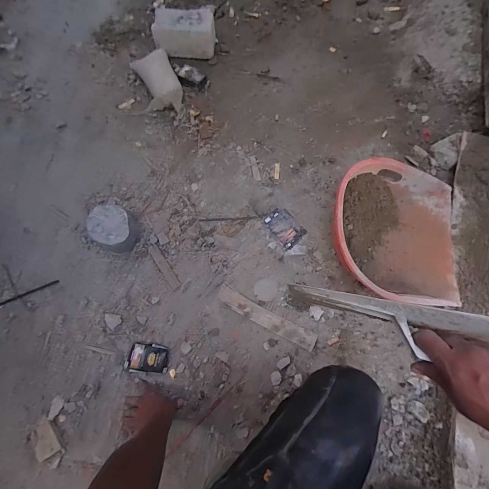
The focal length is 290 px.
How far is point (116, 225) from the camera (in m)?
0.769
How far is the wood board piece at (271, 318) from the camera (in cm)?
82.5
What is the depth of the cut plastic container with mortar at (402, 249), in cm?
84.1
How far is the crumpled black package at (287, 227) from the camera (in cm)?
90.1
